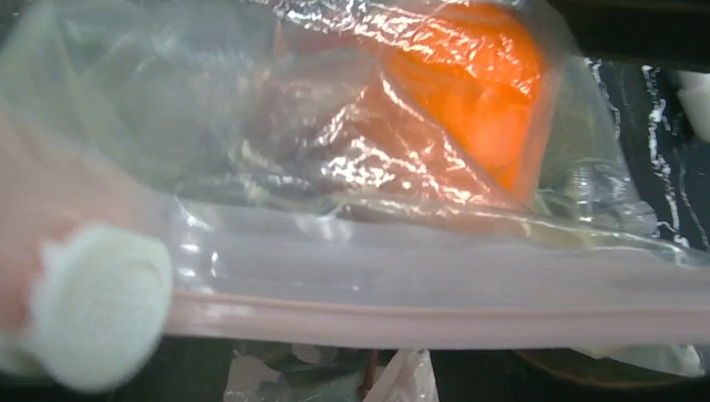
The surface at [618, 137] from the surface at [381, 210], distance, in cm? 26.6 cm.
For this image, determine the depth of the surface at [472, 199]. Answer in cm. 12.7 cm.
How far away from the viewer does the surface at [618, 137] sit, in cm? 32.3 cm.
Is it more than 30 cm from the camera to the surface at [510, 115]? No.
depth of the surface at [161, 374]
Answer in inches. 3.3 in.
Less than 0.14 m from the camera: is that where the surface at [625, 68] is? No.
